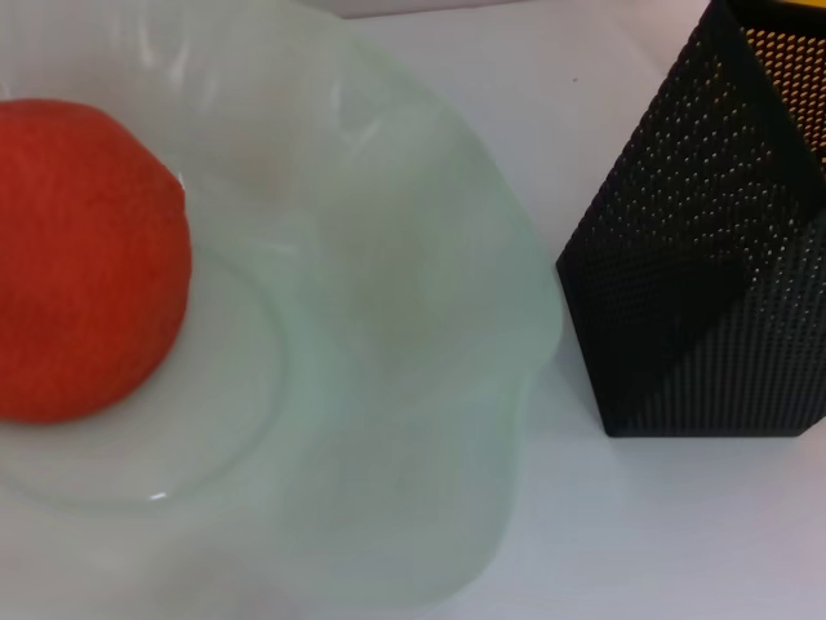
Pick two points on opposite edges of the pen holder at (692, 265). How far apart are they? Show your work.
Physical span ≈ 12.2 cm
Edges: (691, 34), (691, 435)
Span in pixels = 435 − 34 = 401 px
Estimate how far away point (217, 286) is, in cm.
24.7
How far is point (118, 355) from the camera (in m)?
0.198
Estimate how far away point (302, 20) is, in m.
0.251
